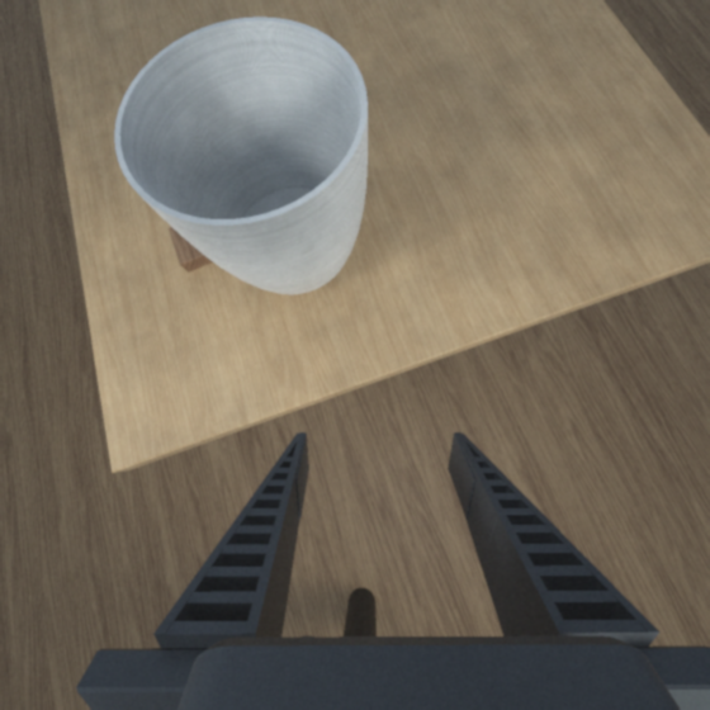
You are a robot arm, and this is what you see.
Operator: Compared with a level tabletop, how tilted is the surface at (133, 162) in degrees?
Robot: roughly 90°
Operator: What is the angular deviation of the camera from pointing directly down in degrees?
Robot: roughly 13°
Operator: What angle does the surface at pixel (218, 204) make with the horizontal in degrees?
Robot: roughly 77°
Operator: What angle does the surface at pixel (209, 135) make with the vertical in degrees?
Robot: roughly 5°
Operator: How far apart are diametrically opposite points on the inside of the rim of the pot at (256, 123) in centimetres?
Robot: roughly 16.7 cm
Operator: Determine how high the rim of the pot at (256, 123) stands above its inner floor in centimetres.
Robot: roughly 14.7 cm
